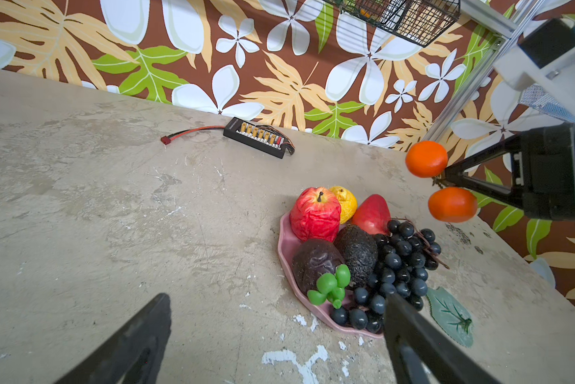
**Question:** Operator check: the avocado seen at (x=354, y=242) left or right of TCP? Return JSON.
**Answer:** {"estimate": "right"}

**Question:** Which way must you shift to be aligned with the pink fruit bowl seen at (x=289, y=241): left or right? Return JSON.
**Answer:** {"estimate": "right"}

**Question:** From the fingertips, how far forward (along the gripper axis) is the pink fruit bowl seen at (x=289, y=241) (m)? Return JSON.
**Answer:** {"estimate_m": 0.185}

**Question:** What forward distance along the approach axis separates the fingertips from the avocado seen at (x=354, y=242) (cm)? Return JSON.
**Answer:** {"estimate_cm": 15.9}

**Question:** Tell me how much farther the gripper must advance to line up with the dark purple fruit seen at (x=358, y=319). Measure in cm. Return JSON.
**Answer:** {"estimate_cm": 8.7}

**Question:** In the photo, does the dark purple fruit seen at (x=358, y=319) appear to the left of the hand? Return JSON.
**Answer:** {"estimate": false}

